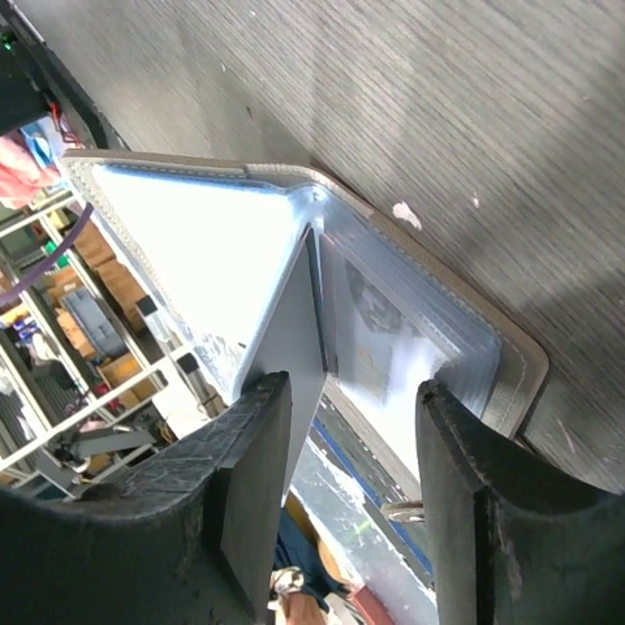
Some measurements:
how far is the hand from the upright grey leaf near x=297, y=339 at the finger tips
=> It's 2.9cm.
